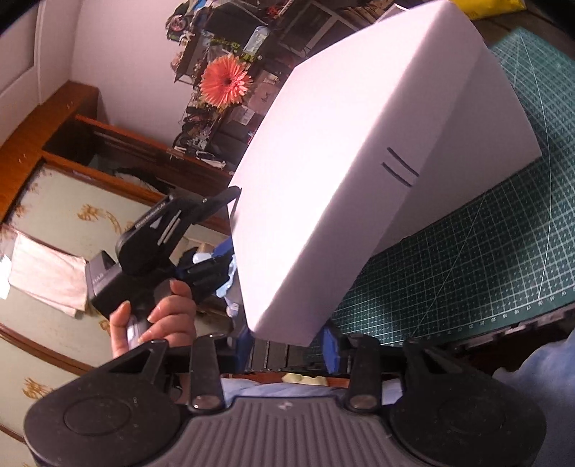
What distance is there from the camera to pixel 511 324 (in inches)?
5.16

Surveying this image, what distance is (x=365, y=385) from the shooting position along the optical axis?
0.208 ft

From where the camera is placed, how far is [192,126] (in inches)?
83.02

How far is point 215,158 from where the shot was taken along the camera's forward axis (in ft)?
7.194

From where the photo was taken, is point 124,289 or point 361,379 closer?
point 361,379

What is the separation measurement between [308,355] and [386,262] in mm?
156

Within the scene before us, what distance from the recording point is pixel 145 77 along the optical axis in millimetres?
1787

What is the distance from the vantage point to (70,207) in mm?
1525

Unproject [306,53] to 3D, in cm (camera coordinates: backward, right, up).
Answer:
(-148.6, 14.5, 148.9)

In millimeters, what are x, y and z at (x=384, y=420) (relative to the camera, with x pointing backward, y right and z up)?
(-49, 22, -35)

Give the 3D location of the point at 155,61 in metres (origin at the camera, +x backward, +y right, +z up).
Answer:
(-1.649, -1.150, 1.753)

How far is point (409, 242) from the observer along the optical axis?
24.6 centimetres

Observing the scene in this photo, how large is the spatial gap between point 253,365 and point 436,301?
13.75 inches

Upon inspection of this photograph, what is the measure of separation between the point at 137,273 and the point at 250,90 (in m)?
0.351

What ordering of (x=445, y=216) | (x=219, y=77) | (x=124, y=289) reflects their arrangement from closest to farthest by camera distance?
1. (x=445, y=216)
2. (x=124, y=289)
3. (x=219, y=77)

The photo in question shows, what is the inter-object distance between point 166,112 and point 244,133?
2.750ft

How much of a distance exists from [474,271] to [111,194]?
226.7 cm

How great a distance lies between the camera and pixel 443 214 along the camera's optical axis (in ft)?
0.688

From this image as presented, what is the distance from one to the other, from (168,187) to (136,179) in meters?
0.448

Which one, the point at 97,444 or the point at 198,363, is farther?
the point at 198,363

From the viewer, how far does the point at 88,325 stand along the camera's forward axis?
1.310 metres

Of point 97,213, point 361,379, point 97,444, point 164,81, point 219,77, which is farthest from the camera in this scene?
point 164,81

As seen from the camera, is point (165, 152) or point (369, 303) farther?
point (165, 152)
